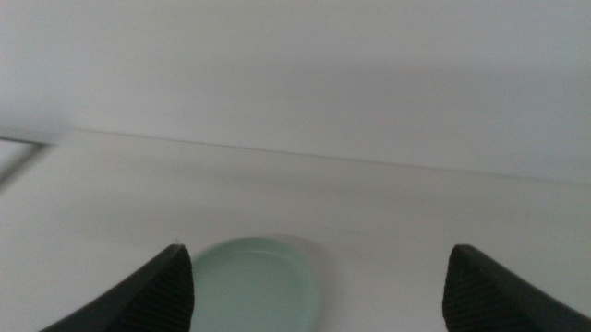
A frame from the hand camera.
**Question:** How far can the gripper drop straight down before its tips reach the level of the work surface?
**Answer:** 350 mm

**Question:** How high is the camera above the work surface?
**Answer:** 455 mm

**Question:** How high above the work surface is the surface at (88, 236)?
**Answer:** 0 mm

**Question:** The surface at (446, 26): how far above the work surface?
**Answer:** 218 mm

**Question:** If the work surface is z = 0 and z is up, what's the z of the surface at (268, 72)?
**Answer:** 145 mm

